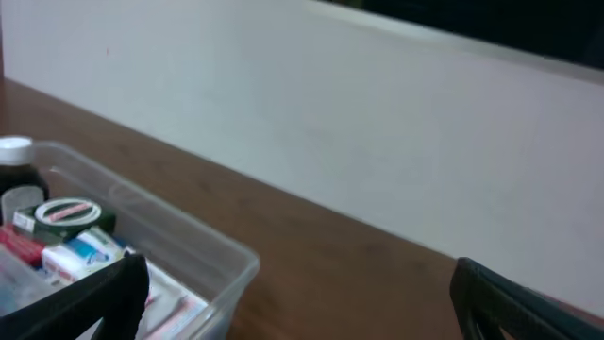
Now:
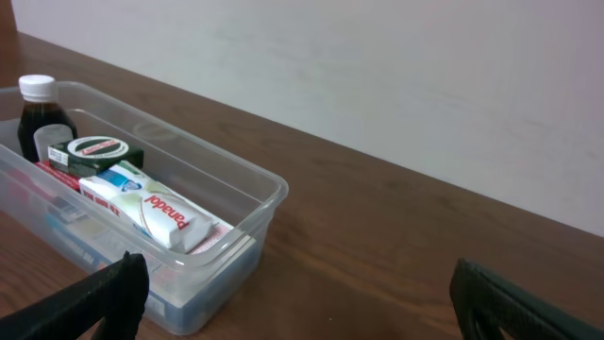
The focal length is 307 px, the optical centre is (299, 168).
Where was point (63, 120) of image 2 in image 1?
[36, 182]
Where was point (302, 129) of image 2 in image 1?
[281, 188]
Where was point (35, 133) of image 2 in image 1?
[3, 195]
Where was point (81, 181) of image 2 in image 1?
[45, 252]
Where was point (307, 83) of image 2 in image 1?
[287, 144]
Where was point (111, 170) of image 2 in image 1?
[79, 239]
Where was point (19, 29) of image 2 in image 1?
[6, 75]
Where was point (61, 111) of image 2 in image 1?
[35, 173]
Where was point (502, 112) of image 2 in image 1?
[469, 181]
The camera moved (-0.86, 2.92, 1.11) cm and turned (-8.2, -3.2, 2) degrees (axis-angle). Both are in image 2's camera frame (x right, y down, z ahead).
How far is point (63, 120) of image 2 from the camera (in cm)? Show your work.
In image 1: (36, 182)
Lens distortion: small
Corrected for the turn = (36, 182) rotated by (8.2, 3.2, -2) degrees = (64, 147)
Shift in y = 147 - 120 = 27 px
Pixels from centre = 147 - 168 = -21 px
Depth = (focal length * move down - pixels from centre * move ahead) / shift = (307 * 2.92 - (-21) * 1.11) / 27 = (896.44 - (-23.31)) / 27 = 919.75 / 27 = 34.1 cm
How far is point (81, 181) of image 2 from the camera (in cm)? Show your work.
In image 1: (45, 252)
Lens distortion: small
Corrected for the turn = (45, 252) rotated by (8.2, 3.2, -2) degrees = (81, 212)
Shift in y = 212 - 181 = 31 px
Pixels from centre = 212 - 168 = 44 px
Depth = (focal length * move down - pixels from centre * move ahead) / shift = (307 * 2.92 - 44 * 1.11) / 31 = (896.44 - 48.84) / 31 = 847.6 / 31 = 27.3 cm
